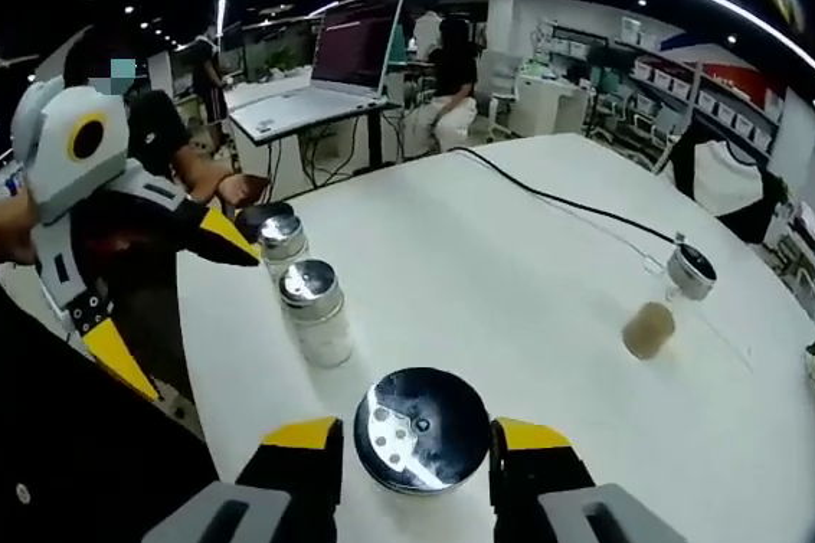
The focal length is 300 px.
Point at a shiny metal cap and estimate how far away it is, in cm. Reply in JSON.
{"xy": [308, 285], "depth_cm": 20.0}
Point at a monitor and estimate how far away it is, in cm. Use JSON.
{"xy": [356, 30], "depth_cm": 46.0}
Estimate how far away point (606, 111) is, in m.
3.127
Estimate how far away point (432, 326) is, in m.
0.288
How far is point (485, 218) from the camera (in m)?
0.424
